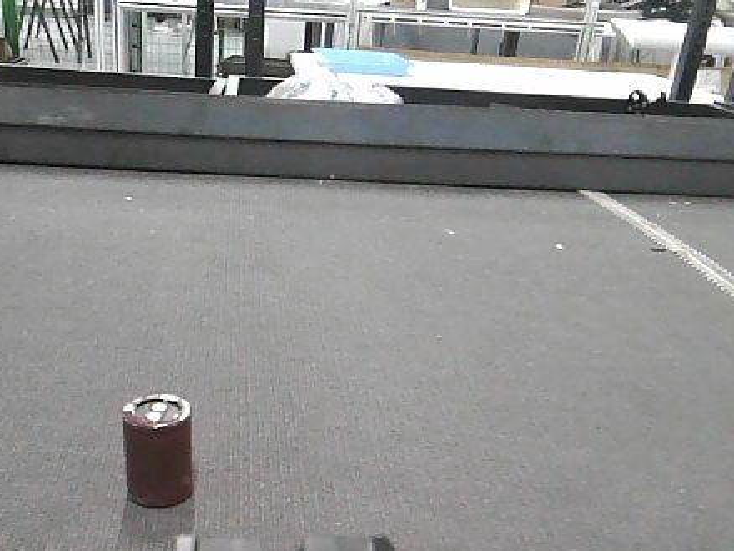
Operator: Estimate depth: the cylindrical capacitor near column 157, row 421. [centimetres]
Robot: Looks like 36.1 centimetres.
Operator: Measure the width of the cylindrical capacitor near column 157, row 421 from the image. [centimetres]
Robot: Roughly 2.9 centimetres.
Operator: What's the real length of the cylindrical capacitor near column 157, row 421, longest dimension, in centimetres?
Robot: About 5.1 centimetres.
